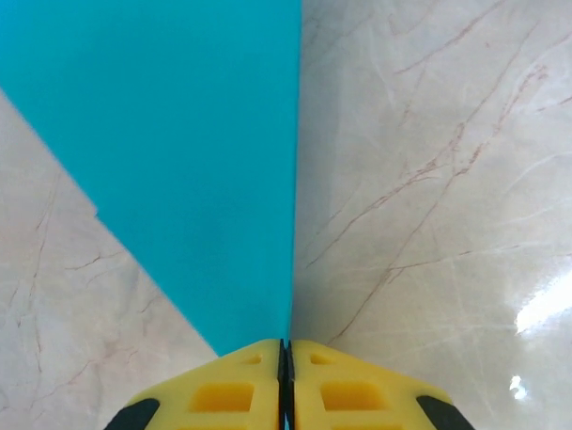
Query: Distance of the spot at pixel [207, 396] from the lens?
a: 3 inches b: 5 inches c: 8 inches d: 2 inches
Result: a
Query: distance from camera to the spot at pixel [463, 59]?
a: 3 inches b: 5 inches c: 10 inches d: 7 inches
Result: a
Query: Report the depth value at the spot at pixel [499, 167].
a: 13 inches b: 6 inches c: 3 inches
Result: c
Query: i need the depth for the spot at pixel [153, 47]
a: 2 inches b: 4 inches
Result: b
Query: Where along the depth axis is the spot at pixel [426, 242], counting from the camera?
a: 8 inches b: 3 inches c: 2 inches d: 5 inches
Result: b
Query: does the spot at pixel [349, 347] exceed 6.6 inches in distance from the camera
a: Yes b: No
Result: b
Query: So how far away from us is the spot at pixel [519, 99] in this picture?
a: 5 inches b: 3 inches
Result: b
